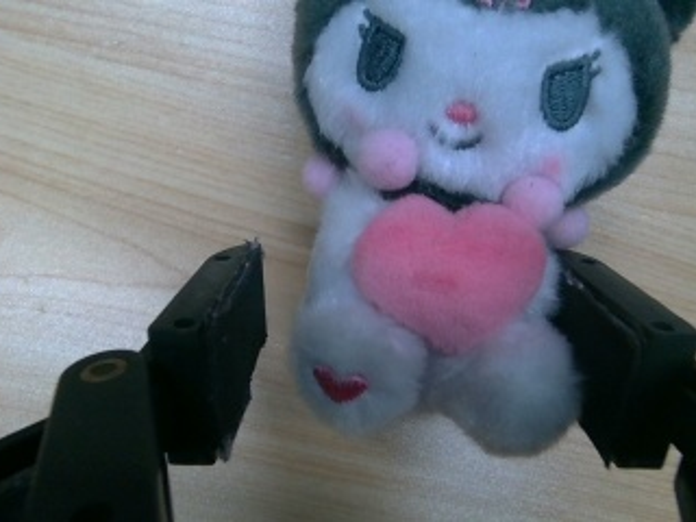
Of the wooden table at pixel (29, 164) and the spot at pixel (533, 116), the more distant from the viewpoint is the wooden table at pixel (29, 164).
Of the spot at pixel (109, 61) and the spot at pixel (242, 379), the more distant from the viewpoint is the spot at pixel (109, 61).
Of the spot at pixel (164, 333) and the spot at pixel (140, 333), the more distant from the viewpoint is the spot at pixel (140, 333).
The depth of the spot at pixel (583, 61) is 7.9 cm.
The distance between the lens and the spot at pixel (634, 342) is 6.7 cm.
